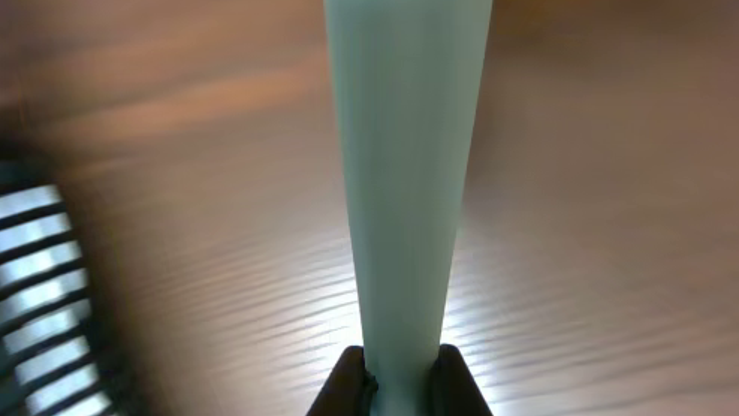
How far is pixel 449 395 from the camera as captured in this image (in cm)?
7.4

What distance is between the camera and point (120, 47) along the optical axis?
206 mm

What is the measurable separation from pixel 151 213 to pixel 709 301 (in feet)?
0.786

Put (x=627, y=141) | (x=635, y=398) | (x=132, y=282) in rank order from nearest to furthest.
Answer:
(x=627, y=141), (x=635, y=398), (x=132, y=282)

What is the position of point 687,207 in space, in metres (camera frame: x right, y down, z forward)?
(0.124, 0.000, 0.181)

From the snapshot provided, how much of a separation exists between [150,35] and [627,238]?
210 mm

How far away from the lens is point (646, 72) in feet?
0.565

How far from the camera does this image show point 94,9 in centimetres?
20.4

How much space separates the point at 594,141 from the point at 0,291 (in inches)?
8.80

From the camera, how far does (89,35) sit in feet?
0.678

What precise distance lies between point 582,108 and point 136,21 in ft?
0.594

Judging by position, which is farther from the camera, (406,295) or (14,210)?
(14,210)

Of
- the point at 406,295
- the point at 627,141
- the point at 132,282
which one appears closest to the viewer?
the point at 406,295

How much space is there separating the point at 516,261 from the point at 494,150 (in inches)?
1.85

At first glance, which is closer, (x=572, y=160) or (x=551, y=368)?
(x=572, y=160)

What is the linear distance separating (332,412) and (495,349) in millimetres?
153

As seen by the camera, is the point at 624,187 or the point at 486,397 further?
the point at 486,397

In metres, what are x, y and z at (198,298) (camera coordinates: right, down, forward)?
(-0.078, 0.042, 0.228)

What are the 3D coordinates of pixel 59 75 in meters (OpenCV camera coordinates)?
(-0.132, -0.057, 0.214)

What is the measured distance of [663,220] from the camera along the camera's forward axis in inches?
7.23

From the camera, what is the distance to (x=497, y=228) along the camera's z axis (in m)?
0.196

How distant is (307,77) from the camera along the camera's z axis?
7.67 inches

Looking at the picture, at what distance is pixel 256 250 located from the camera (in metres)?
0.217
